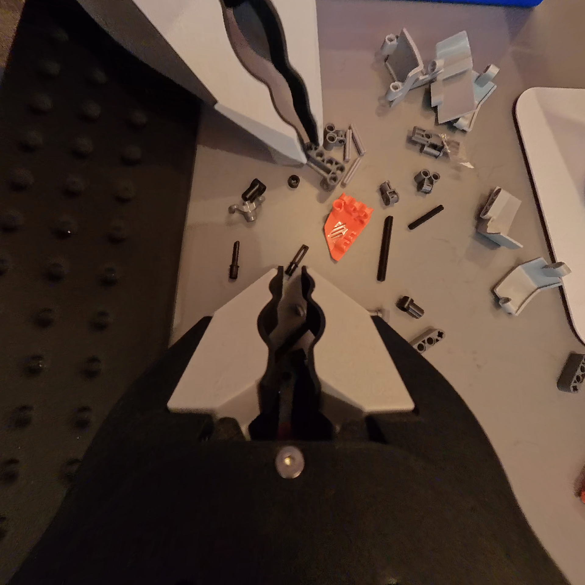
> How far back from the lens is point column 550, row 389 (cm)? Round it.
17 cm from the camera.
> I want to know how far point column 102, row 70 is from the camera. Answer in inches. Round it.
Point column 102, row 70 sits about 5 in away.
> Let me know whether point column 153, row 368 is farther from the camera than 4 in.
no
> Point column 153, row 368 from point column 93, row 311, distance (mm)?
I'd say 71 mm.
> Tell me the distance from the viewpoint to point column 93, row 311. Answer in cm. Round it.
About 12 cm.
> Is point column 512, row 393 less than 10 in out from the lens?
yes
